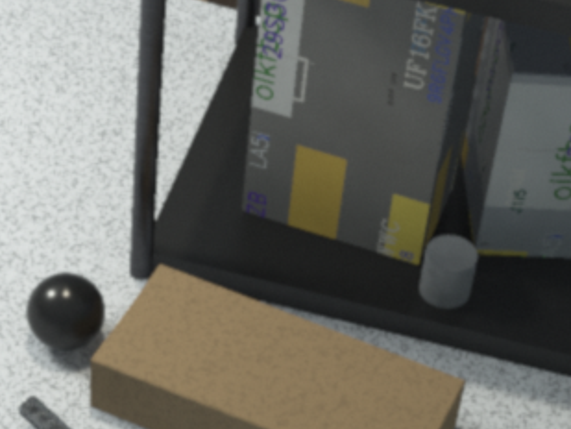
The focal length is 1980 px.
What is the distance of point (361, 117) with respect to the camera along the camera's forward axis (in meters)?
1.003

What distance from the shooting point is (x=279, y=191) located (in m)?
1.055

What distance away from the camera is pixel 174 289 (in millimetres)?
1000

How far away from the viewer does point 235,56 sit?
117.0 cm

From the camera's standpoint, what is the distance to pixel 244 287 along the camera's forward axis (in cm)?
104.4

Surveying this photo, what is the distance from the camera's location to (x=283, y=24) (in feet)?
3.221
